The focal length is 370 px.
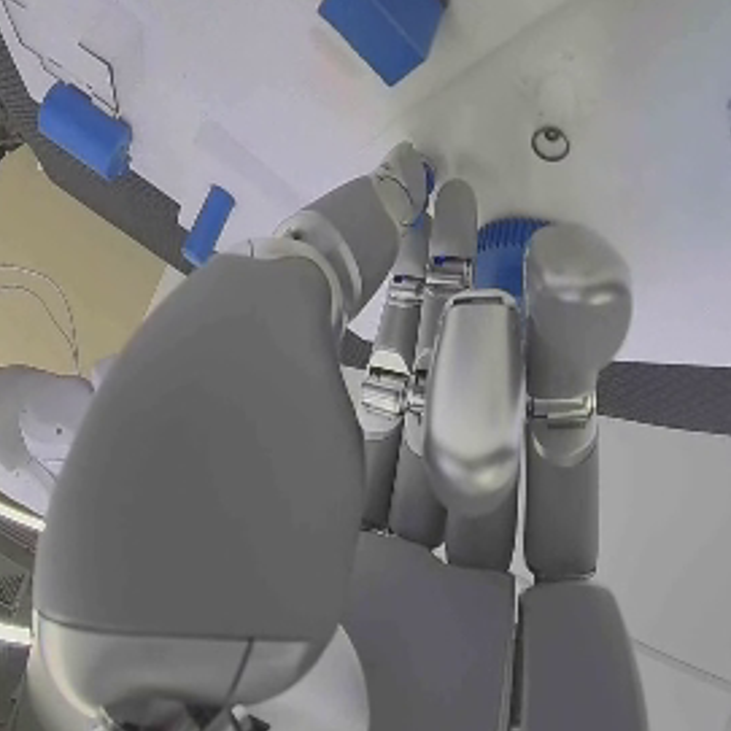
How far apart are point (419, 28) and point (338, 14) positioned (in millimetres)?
16

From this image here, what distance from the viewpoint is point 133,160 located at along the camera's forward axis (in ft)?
0.747

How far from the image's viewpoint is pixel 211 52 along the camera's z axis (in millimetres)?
106

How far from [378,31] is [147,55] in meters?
0.127

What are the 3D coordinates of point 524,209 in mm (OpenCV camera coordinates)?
(57, -42, 119)

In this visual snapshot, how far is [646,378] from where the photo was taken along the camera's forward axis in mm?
196

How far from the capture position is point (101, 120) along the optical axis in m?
0.161

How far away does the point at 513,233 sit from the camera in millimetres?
123

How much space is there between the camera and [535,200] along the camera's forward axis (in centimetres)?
11.3

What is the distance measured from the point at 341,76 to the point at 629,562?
84.4 centimetres

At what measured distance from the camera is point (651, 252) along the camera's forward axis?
104 millimetres

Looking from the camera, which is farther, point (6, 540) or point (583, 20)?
point (6, 540)

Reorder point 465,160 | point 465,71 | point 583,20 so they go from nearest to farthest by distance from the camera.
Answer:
point 583,20
point 465,71
point 465,160

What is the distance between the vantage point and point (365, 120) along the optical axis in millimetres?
110

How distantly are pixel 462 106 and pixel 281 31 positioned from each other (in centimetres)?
5.6

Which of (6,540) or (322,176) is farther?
(6,540)

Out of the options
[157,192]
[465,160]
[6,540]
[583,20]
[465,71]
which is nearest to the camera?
[583,20]

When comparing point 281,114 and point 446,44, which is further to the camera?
point 281,114

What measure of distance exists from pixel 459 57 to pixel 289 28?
4.9 centimetres

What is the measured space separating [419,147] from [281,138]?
0.061 meters

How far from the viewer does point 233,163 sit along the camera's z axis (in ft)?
0.517

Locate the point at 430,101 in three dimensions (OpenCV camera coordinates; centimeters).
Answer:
(2.0, -6.1, 9.6)

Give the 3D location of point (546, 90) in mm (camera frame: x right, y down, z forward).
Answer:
(47, -54, 77)
